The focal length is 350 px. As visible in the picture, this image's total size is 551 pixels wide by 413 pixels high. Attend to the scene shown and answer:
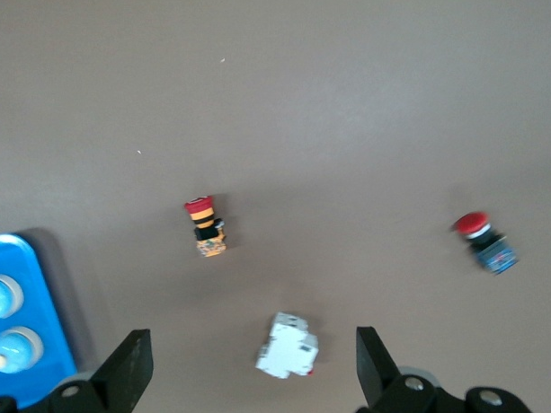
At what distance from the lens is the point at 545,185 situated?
0.446 m

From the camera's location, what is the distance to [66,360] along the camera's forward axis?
501 millimetres

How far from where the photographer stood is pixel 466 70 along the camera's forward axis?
0.430 m

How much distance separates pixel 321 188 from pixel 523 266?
29.5 cm

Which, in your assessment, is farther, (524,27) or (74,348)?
(74,348)

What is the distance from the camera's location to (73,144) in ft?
1.577

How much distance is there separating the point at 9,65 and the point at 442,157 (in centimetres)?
59.2

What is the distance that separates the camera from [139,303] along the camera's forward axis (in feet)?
1.684

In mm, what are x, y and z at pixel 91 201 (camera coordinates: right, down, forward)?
(-262, -7, 492)

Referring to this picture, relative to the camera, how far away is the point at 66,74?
0.466 meters

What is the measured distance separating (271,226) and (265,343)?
0.176 meters

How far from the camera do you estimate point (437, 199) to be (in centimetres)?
45.9

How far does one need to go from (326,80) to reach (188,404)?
519 mm

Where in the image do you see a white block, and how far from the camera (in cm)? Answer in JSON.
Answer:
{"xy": [288, 346], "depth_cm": 46.9}

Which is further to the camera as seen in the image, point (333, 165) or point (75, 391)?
point (333, 165)

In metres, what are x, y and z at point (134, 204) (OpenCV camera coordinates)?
(-0.198, -0.003, 0.489)

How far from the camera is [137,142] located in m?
0.474

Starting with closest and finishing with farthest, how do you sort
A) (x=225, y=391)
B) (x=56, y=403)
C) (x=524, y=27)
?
(x=56, y=403) → (x=524, y=27) → (x=225, y=391)
